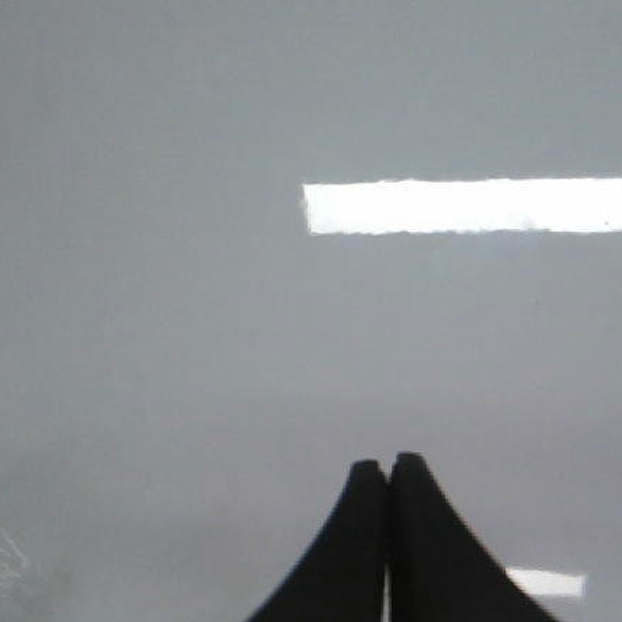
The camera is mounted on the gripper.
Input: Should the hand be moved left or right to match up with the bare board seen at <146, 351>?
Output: left
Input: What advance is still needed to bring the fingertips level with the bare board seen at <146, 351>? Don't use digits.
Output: two hundred forty-four millimetres
